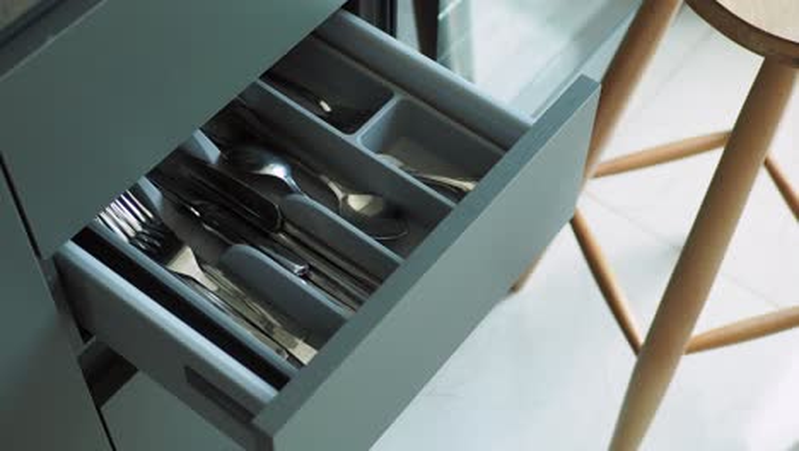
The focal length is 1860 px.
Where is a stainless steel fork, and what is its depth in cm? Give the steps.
Position in the image: (198, 274)
Edges: (110, 205), (309, 359)
Span in the image = √((309 - 110)² + (359 - 205)²) = 252 px
Actual span ≈ 18.5 cm
Depth = focal length × actual span / span in the image = 1860 × 18.5 / 252 = 136.5 cm
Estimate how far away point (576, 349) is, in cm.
192.4
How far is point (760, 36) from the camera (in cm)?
136.7
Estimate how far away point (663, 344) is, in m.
1.600
